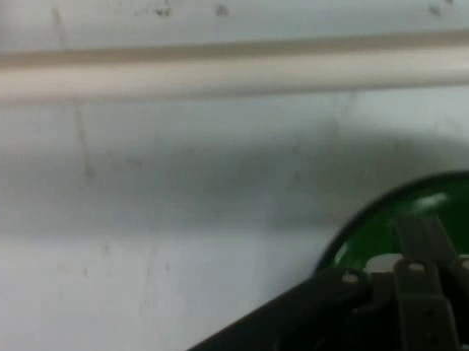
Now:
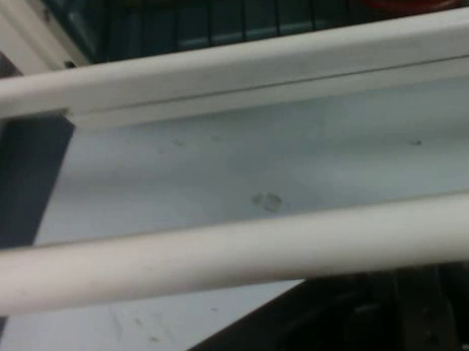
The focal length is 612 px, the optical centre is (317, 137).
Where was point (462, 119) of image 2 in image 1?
out of view
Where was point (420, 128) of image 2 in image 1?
out of view
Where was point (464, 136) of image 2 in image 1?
out of view
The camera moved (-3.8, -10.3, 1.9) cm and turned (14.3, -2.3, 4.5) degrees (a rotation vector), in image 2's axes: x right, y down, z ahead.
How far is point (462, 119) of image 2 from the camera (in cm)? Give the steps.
Same point in image 1: out of view, so can't triangulate
Estimated depth ~ 40.4 cm
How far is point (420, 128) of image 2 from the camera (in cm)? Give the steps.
Same point in image 1: out of view, so can't triangulate
Estimated depth ~ 40.5 cm
